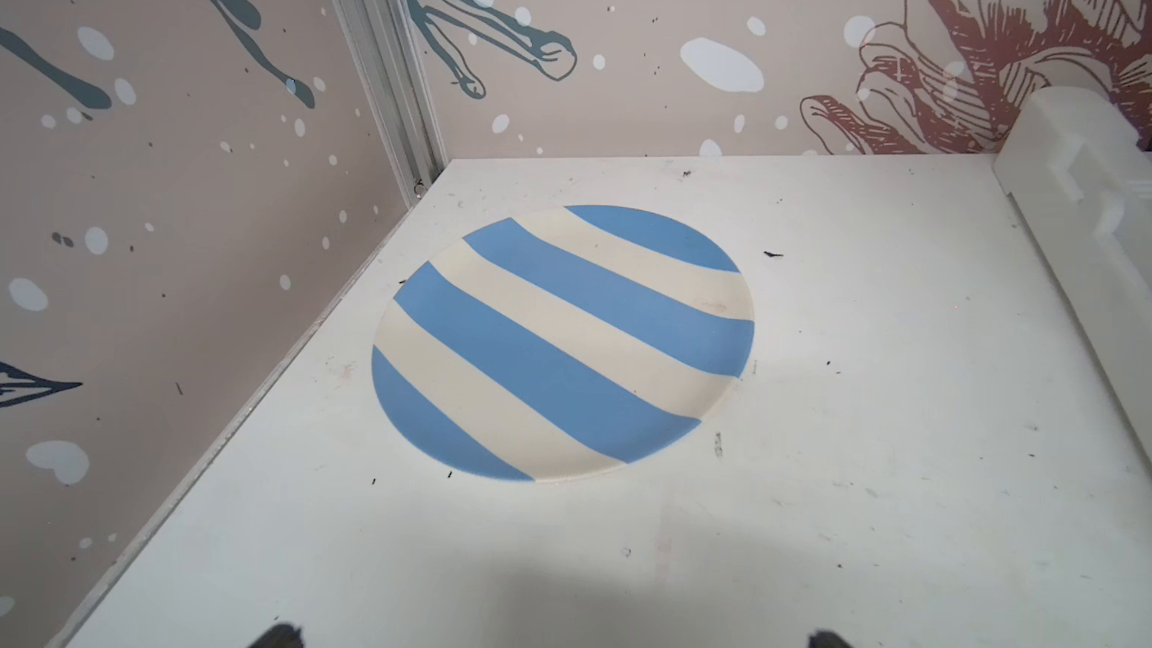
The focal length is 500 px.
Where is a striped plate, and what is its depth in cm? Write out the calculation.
Position in the image: (563, 341)
Endpoints: (373, 373), (753, 311)
Span in pixels = sqrt((753 - 373)**2 + (373 - 311)**2) = 385 px
Real span ~ 19.7 cm
Depth = focal length * real span / span in pixels = 500 * 19.7 / 385 = 25.6 cm
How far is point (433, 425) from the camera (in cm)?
23.7
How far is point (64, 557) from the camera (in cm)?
25.1
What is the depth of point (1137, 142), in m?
0.238
